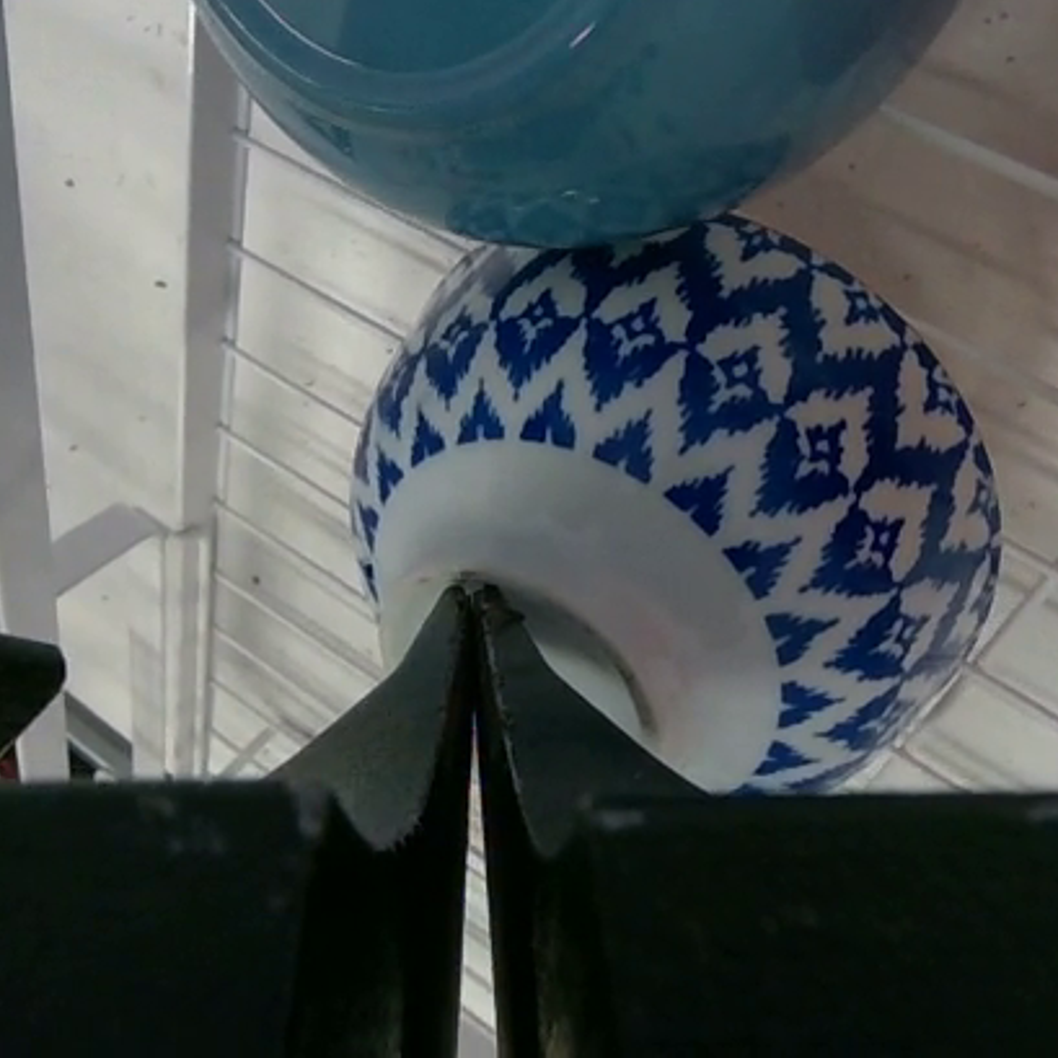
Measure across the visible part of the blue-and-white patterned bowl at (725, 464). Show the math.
True size: about 10.1 cm
Edge pixels: (385, 372), (991, 606)
Apparent size = sqrt((991 - 385)^2 + (606 - 372)^2) = 650 px
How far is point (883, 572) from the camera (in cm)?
13.5
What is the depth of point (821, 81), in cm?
11.3
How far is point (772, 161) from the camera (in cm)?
12.3
